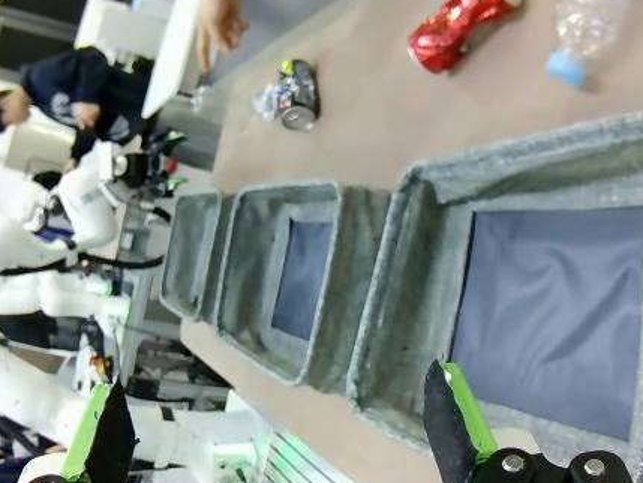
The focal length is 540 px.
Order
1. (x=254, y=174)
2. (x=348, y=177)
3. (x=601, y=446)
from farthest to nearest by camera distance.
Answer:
(x=254, y=174), (x=348, y=177), (x=601, y=446)

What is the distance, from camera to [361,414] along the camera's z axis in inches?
17.12

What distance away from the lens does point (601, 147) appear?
30.5cm

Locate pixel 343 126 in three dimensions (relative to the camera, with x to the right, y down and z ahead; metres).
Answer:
(0.032, -0.155, 0.729)

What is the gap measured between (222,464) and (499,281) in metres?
0.773

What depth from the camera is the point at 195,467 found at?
999 millimetres

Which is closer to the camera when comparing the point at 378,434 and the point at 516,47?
the point at 516,47

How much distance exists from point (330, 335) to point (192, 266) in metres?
0.629

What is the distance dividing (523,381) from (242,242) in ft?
1.621

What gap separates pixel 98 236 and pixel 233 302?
56.4 cm

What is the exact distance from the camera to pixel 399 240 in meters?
0.478

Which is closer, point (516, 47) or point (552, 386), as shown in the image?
point (552, 386)

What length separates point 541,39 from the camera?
1.459ft

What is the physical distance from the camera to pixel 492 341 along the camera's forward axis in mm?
426

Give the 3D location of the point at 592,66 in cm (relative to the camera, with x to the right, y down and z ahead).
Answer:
(22.1, -13.9, 38.9)

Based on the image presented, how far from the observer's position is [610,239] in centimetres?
34.9

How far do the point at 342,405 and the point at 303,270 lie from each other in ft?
0.665

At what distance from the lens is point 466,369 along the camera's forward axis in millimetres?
442

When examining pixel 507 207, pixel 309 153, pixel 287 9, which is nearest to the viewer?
pixel 507 207

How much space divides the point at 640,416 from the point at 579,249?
16.0cm

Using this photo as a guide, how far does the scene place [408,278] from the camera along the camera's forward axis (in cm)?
48.7

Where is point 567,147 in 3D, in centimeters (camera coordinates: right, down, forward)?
(15.8, -5.9, 32.4)

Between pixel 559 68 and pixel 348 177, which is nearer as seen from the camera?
pixel 559 68
